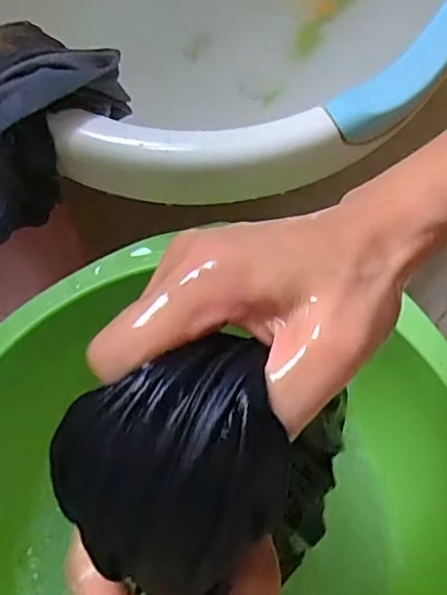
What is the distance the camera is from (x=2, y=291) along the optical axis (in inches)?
23.36

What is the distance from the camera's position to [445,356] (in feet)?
1.214

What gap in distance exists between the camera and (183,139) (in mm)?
375

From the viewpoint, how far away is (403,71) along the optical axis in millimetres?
407

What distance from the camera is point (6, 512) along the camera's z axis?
402 millimetres

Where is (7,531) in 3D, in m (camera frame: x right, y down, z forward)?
(-0.137, 0.149, 0.399)

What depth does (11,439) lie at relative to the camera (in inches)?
16.07

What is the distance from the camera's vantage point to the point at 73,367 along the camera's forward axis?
1.397 feet

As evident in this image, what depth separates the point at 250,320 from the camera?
7.03 inches

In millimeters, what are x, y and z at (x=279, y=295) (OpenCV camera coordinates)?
(18, -1, 175)

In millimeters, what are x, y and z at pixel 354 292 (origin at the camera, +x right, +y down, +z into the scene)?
(42, -2, 177)

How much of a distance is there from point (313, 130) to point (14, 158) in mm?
197

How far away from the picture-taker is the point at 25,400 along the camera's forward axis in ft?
1.351

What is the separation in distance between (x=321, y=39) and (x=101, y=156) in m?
0.426
